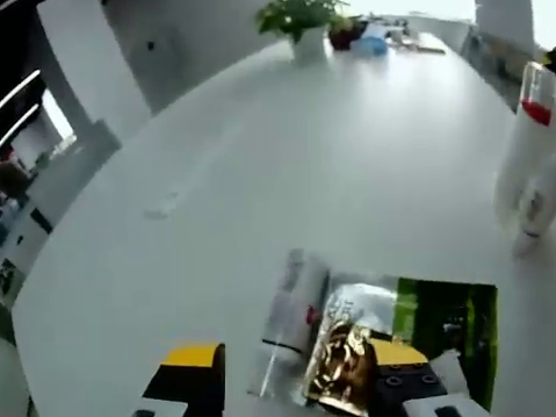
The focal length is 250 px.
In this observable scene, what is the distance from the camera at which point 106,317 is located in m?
0.242

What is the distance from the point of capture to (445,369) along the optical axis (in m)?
0.116

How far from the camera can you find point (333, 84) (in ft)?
1.741

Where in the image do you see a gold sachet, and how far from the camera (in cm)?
(344, 360), 14.8 cm

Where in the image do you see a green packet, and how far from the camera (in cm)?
(454,324), 13.7 cm

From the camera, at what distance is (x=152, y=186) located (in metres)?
0.427

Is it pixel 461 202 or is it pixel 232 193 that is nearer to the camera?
pixel 461 202

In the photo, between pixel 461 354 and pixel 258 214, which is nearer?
pixel 461 354

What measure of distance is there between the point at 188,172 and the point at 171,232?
0.459ft

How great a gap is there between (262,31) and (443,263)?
963 mm

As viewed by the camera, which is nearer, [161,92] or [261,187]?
[261,187]

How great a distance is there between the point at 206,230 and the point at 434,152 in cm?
31.3

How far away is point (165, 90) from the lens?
8.150 ft

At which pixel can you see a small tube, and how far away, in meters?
(291, 302), 0.170 meters

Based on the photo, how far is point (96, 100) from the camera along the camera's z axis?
1.717 m

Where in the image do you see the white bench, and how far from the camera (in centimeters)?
(354, 174), 28.5 centimeters

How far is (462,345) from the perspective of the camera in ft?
0.403

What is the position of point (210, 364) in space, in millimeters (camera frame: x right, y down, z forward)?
(-27, 60, 80)

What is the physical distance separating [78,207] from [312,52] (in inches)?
37.14

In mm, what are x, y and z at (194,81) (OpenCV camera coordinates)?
(-947, -1464, 2437)

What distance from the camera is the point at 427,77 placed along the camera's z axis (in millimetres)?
479
